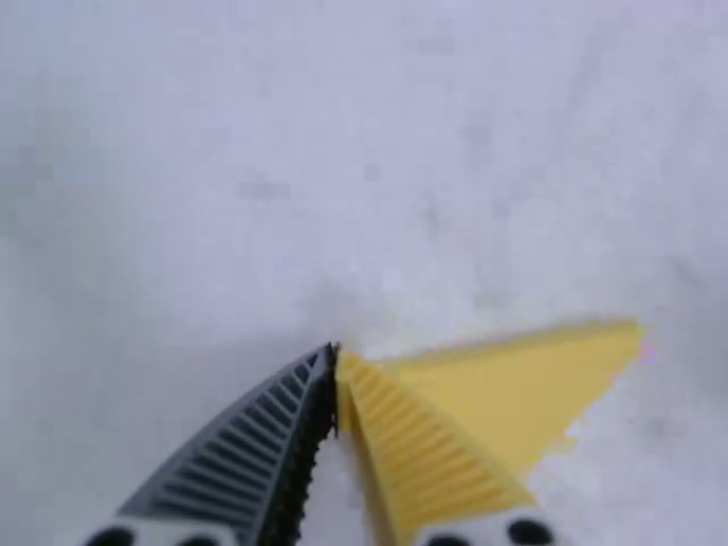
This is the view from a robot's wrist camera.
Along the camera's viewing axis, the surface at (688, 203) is 0.112m out.
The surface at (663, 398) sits 0.123m from the camera.
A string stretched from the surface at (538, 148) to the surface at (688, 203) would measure 0.034m.
